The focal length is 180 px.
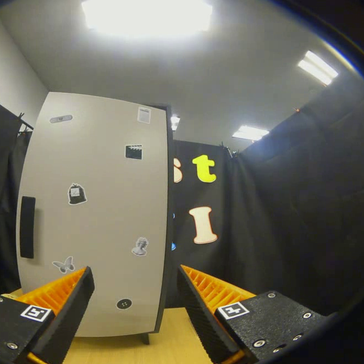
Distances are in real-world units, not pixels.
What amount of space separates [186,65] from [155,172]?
6.780 feet

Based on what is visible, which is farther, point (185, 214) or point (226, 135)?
point (226, 135)

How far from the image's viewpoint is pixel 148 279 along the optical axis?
1.157 feet

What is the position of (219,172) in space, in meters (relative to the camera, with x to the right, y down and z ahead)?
(0.293, -0.080, 1.350)

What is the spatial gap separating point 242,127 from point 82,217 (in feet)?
10.829

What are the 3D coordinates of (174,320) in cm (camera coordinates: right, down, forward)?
(2.9, 66.9, 53.4)

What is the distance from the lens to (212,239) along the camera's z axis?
3.453 feet

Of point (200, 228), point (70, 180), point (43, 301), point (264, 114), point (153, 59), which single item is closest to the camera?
point (43, 301)

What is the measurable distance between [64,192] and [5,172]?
0.952 m

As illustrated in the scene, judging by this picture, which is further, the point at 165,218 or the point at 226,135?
the point at 226,135

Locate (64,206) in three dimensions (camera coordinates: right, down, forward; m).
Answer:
(-0.243, 0.058, 0.303)

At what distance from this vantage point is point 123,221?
36.2cm

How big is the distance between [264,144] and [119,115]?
996 millimetres

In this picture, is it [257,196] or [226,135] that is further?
[226,135]

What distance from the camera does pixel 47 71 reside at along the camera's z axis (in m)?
1.367

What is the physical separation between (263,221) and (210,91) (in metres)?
2.109

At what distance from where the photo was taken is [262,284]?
2.452 feet

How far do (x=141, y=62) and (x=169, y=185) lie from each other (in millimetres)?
2098

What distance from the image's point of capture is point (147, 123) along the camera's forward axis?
0.458m

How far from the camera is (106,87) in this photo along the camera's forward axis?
203.8 centimetres

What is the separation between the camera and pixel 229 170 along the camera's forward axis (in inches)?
54.43

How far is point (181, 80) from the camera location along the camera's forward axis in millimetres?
2009

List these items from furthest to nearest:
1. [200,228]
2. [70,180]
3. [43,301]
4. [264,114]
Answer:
[264,114] → [200,228] → [70,180] → [43,301]
